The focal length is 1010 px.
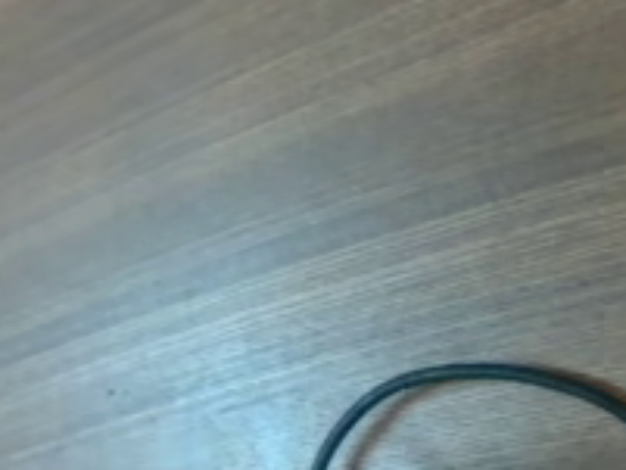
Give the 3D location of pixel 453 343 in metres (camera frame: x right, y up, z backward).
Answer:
(0.052, -0.040, -0.365)

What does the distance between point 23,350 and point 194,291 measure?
0.108 m

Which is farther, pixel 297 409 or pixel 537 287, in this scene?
pixel 297 409

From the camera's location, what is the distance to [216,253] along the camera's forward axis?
1.444ft

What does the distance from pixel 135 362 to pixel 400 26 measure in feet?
0.606

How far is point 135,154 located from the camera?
481 millimetres

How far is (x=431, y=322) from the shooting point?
37.3cm

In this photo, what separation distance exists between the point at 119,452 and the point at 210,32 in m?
0.192

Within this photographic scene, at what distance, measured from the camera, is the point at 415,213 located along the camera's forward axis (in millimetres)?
387

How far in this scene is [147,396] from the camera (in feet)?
1.461

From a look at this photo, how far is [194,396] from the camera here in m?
0.430

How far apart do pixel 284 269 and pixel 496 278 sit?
0.095 metres

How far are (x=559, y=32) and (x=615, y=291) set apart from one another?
99mm

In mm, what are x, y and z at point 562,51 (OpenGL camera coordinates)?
(91, 66, -367)

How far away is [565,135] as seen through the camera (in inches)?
14.11

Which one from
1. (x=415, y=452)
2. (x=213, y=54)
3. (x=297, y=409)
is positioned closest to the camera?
(x=415, y=452)

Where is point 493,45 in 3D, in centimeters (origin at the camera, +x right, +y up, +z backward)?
(6.8, 7.1, -38.4)

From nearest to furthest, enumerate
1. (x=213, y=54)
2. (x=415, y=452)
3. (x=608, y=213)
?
(x=608, y=213) → (x=415, y=452) → (x=213, y=54)

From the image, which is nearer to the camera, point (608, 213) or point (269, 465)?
point (608, 213)

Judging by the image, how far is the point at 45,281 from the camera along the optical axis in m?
0.498

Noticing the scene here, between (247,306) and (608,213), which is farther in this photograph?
(247,306)

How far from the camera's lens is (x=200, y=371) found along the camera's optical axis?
43.1 cm

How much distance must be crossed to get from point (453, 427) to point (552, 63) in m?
0.137
